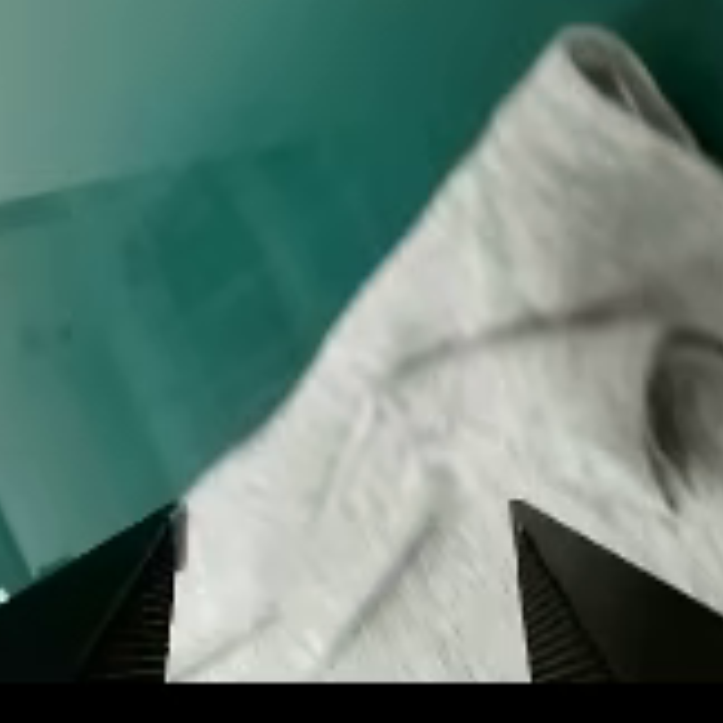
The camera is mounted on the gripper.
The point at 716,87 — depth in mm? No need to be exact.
174 millimetres
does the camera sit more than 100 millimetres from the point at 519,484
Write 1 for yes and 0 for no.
1
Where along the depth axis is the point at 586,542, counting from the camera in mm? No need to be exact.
144 millimetres
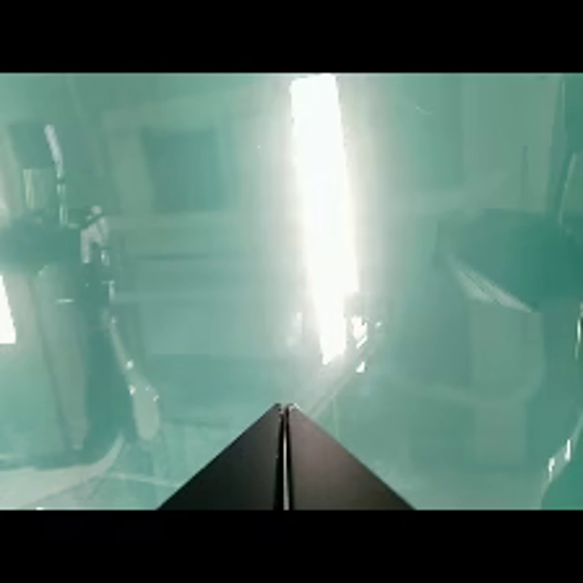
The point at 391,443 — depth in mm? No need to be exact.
286 millimetres
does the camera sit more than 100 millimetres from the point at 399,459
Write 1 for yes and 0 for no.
1
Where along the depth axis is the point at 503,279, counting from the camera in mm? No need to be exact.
242 millimetres
